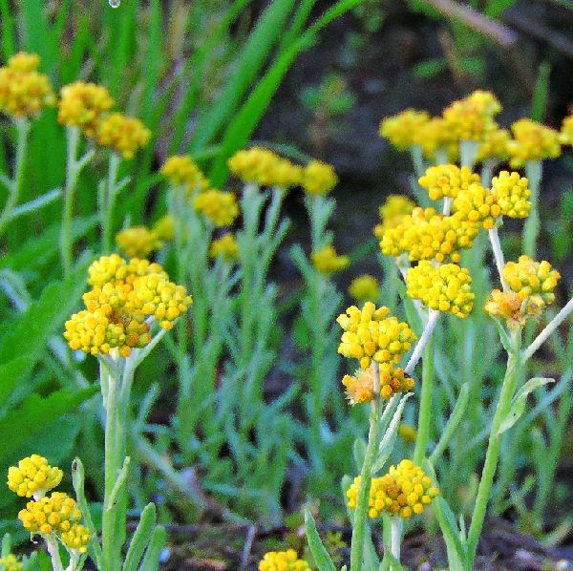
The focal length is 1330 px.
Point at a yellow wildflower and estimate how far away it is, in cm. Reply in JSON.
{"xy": [397, 491], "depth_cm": 27.2}
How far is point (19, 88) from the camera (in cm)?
38.1
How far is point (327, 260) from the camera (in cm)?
42.8
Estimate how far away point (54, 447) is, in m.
0.377
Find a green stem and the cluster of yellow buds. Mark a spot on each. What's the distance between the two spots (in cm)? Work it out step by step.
Green stem: at (68, 198), depth ≈ 39.1 cm
Cluster of yellow buds: at (124, 306), depth ≈ 27.7 cm
Gap in the image plane ≈ 4.3 cm
Depth gap = 39.1 − 27.7 = 11.4 cm
Straight-line distance = √(gap in the image plane² + depth gap²) = √(4.3² + 11.4²) = 12.2 cm
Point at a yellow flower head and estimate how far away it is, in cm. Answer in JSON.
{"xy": [429, 236], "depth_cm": 28.8}
